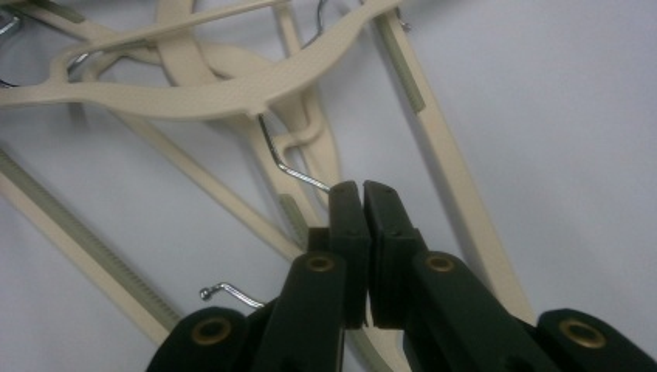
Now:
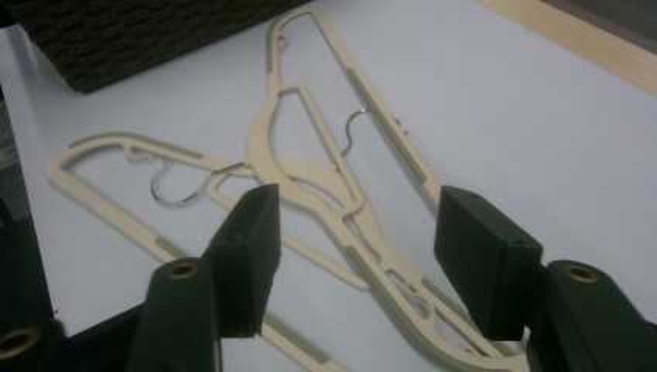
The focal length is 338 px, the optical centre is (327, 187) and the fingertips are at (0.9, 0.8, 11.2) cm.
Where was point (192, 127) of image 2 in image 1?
out of view
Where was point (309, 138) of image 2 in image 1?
[257, 15]
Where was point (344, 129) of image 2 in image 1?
[315, 11]
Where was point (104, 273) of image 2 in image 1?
out of view
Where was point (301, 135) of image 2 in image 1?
[246, 9]
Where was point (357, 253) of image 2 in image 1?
[294, 205]
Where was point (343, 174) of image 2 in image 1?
[299, 77]
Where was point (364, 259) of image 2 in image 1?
[304, 215]
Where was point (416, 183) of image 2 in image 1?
[408, 110]
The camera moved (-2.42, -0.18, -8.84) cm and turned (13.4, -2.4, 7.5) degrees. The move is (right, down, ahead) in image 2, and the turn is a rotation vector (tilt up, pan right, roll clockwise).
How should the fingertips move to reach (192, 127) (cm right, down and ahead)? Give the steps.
In image 1: out of view, so can't triangulate
Depth by eye ~ 30.6 cm
Right of the camera = (x - centre x) * depth / focal length = (192 - 327) * 30.6 / 338 = -12.2 cm
Down from the camera = (y - centre y) * depth / focal length = (127 - 187) * 30.6 / 338 = -5.4 cm
From the fingertips = (right, down, depth) - fingertips = (-12.2, -5.4, 30.6) - (0.9, 0.8, 11.2) = (-13.1, -6.2, 19.4) cm
Would the fingertips close on that exact spot? no
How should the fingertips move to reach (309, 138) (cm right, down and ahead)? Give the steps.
In image 1: (257, 15)
Lens distortion: small
With the camera's turn undone = (257, 15) rotated by (-13.4, 2.4, -7.5) degrees = (262, 115)
Parallax in x = 262 - 309 = -47 px
Pixels from centre = 262 - 327 = -65 px
Depth = (focal length * move right - pixels from centre * move ahead) / parallax = (338 * (-2.42) - (-65) * (-8.84)) / (-47) = (-817.96 - 574.6) / (-47) = -1392.56 / (-47) = 29.6 cm
Right of the camera = (x - centre x) * depth / focal length = (309 - 327) * 29.6 / 338 = -1.6 cm
Down from the camera = (y - centre y) * depth / focal length = (138 - 187) * 29.6 / 338 = -4.3 cm
From the fingertips = (right, down, depth) - fingertips = (-1.6, -4.3, 29.6) - (0.9, 0.8, 11.2) = (-2.5, -5.1, 18.4) cm
Would the fingertips close on that exact spot? no
